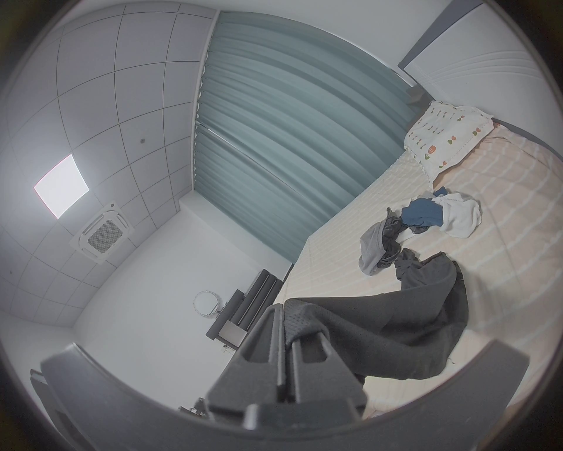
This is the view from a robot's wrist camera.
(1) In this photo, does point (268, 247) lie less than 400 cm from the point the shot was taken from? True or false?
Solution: true
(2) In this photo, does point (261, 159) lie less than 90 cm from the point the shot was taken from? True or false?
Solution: false
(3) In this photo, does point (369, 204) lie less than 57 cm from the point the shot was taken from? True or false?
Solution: false
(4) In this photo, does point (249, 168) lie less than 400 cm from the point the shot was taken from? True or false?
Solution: true
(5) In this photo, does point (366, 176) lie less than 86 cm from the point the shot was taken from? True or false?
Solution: false
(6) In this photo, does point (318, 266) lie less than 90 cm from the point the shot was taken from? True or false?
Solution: false
